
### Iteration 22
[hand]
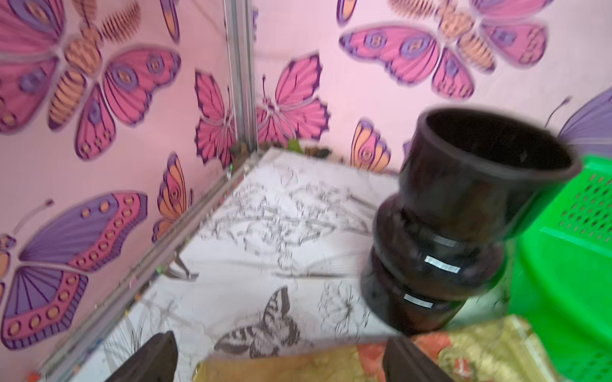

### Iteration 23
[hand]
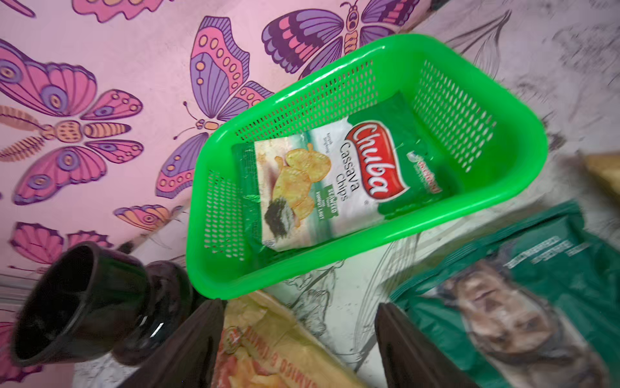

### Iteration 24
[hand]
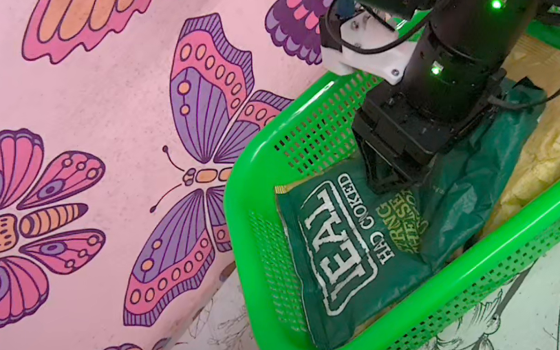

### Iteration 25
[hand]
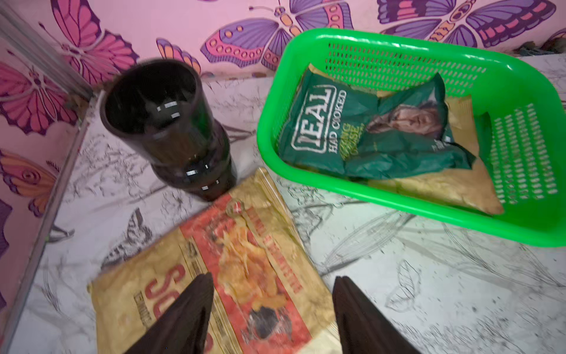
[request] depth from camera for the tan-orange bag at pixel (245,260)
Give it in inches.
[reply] 10.9 inches
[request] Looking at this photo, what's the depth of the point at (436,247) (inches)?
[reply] 11.1 inches
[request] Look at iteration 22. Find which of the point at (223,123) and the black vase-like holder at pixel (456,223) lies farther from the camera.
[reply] the point at (223,123)
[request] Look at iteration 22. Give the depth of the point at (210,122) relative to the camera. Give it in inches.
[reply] 17.1 inches
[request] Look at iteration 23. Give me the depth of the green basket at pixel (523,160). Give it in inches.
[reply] 6.7 inches
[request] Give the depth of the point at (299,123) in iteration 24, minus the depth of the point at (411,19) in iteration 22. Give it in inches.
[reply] 3.4 inches
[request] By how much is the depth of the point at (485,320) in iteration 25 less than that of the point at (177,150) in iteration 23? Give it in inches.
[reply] 6.4 inches
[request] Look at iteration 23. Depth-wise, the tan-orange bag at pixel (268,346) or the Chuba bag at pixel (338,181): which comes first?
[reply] the tan-orange bag
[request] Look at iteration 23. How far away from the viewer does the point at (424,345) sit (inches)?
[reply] 2.8 inches
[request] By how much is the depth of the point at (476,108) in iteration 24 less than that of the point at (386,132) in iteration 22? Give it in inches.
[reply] 6.6 inches
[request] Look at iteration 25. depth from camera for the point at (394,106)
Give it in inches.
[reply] 12.7 inches
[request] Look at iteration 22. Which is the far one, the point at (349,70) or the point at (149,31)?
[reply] the point at (349,70)
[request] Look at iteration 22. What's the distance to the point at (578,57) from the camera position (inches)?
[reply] 13.7 inches
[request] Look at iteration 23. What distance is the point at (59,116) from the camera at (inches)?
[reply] 12.3 inches
